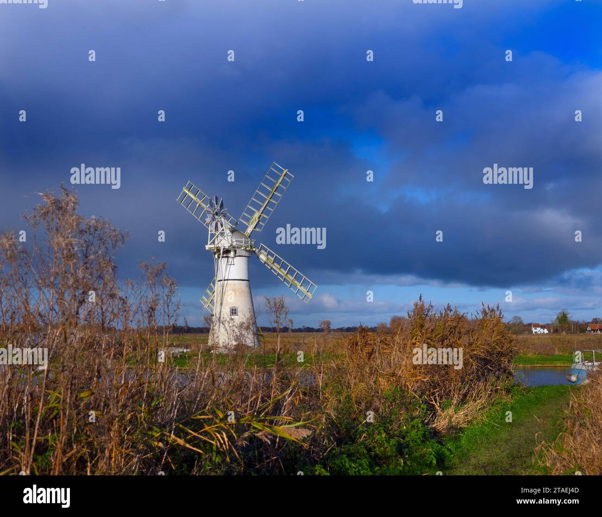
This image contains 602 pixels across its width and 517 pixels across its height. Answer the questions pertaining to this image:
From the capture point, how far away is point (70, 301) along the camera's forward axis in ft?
13.2

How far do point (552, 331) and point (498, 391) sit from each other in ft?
207

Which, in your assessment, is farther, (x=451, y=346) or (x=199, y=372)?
(x=451, y=346)

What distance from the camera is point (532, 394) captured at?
15.4m

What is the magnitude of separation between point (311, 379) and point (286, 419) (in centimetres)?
325

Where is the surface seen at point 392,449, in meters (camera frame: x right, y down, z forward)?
(1.41, 2.94, 7.61)

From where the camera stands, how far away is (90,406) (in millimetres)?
4703

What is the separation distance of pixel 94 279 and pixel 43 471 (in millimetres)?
1836

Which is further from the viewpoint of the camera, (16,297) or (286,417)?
(286,417)

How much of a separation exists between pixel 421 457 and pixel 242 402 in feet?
11.3

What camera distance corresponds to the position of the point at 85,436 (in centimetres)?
466

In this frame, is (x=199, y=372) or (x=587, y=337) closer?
(x=199, y=372)

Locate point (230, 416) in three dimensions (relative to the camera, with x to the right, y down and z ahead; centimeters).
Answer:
(-81, 182, 569)

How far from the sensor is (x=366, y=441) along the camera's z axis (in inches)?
303

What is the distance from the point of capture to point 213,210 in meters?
27.7

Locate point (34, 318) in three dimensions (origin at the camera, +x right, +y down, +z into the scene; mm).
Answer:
(-2493, 562, 4617)

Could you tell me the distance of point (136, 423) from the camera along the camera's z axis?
4.89 metres

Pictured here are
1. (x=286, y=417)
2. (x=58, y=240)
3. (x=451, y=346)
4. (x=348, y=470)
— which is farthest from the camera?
(x=451, y=346)

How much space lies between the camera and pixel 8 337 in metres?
4.93

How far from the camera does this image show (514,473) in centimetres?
754

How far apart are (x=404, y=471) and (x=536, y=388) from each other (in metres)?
11.4

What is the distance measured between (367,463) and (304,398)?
1461mm

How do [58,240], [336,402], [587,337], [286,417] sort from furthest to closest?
[587,337]
[336,402]
[286,417]
[58,240]
